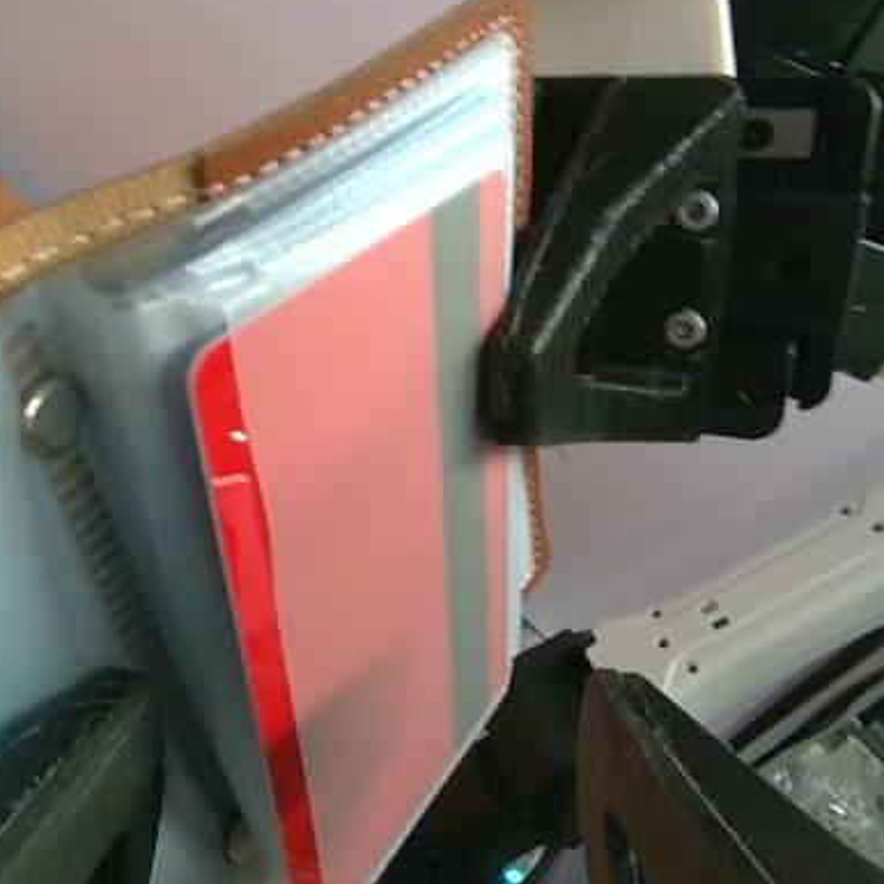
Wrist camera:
the red credit card at x=357, y=490 approach depth from the gripper tips - 0.7 centimetres
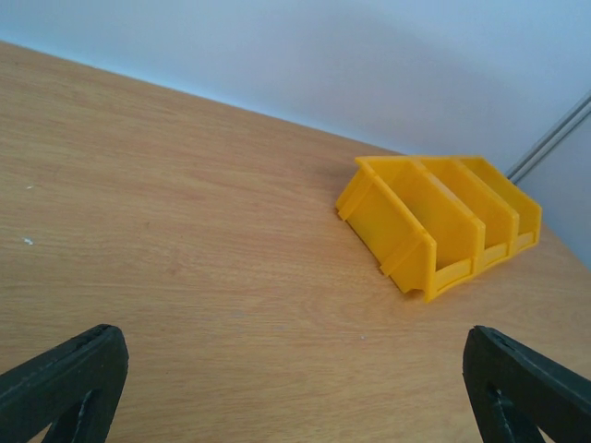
the yellow bin at x=438, y=219 approach depth from the gripper tips - 36.1 centimetres
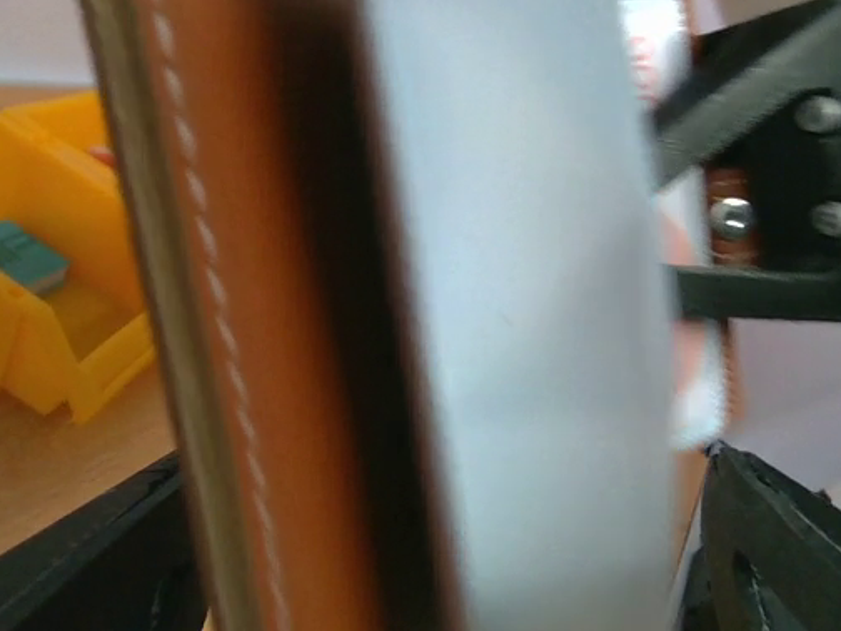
the yellow bin at x=75, y=217 approach depth from the gripper tips - 31.7 centimetres
